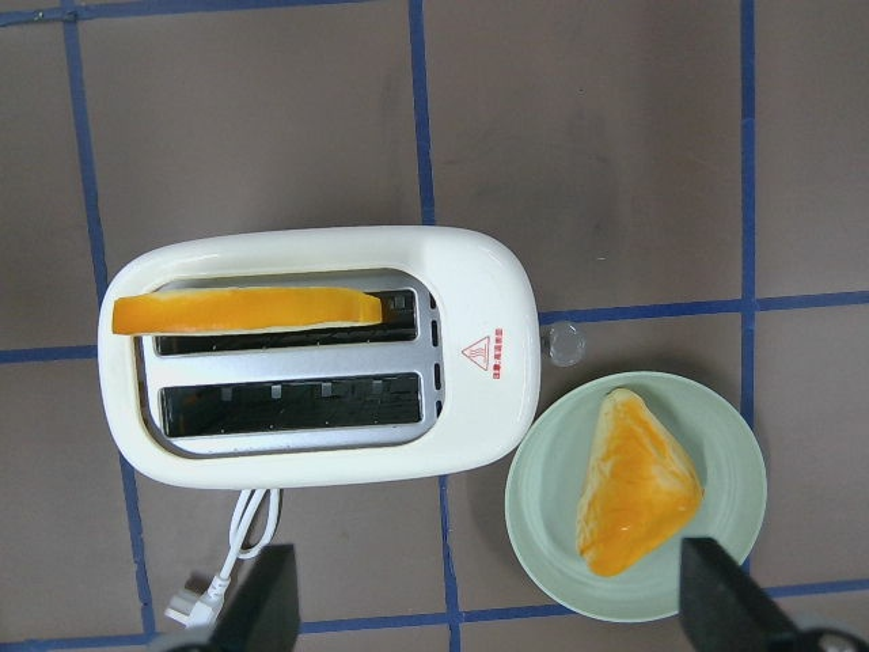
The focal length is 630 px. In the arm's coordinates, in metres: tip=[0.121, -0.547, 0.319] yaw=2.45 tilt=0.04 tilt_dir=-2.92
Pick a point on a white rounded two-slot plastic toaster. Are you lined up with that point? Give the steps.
White rounded two-slot plastic toaster: pixel (424, 393)
Going straight down, the gripper lands at: (455, 416)
Offset right in the picture ≈ -0.015 m
Offset up in the picture ≈ 0.012 m
Picture right, in the arm's axes = (cos(yaw), sin(yaw)) = (cos(2.45), sin(2.45)) = (-0.770, 0.638)
Picture up, in the arm's axes = (-sin(yaw), cos(yaw)) = (-0.638, -0.770)
Move = offset right × picture right + offset up × picture up = -0.015 × (-0.770, 0.638) + 0.012 × (-0.638, -0.770) = (0.004, -0.019) m
Goal = tip + move = (0.121, -0.547) + (0.004, -0.019) = (0.125, -0.566) m
Length of the move = √(0.004² + (-0.019)²) = 0.019 m
Lined up (within 0.02 m)? 0.019 < 0.02, so yes
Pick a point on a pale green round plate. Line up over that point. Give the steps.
Pale green round plate: pixel (547, 472)
Going straight down, the gripper lands at: (455, 416)
Offset right in the picture ≈ 0.078 m
Offset up in the picture ≈ -0.083 m
Picture right, in the arm's axes = (cos(yaw), sin(yaw)) = (cos(2.45), sin(2.45)) = (-0.770, 0.638)
Picture up, in the arm's axes = (-sin(yaw), cos(yaw)) = (-0.638, -0.770)
Move = offset right × picture right + offset up × picture up = 0.078 × (-0.770, 0.638) + (-0.083) × (-0.638, -0.770) = (-0.007, 0.114) m
Goal = tip + move = (0.121, -0.547) + (-0.007, 0.114) = (0.114, -0.433) m
Length of the move = √((-0.007)² + 0.114²) = 0.114 m
Lined up before the move (within 0.02 m)? 0.114 ≥ 0.02, so no
